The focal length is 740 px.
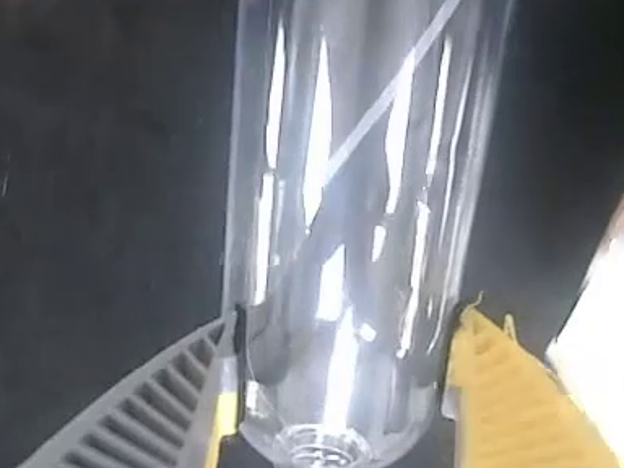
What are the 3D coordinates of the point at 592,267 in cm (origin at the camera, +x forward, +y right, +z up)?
(21.4, 8.2, -1.0)

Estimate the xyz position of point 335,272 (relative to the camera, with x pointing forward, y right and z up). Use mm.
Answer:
(113, 4, -6)

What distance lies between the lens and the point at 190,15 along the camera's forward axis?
0.203 meters

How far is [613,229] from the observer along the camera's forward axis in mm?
209

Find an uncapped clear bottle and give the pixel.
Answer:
(359, 125)

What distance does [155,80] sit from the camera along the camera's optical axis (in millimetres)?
211

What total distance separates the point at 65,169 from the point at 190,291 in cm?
5.3

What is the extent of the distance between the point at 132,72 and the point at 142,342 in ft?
0.291

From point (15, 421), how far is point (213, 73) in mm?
145

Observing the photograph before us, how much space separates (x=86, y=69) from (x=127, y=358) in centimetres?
9.6

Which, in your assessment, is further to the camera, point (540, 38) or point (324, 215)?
point (540, 38)

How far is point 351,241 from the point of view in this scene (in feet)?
0.365

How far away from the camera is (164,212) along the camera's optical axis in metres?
0.226

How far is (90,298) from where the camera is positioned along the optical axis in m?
0.241

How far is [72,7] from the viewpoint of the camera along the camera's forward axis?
0.206m

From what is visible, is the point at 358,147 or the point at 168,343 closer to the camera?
the point at 358,147

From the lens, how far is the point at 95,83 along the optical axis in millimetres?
214
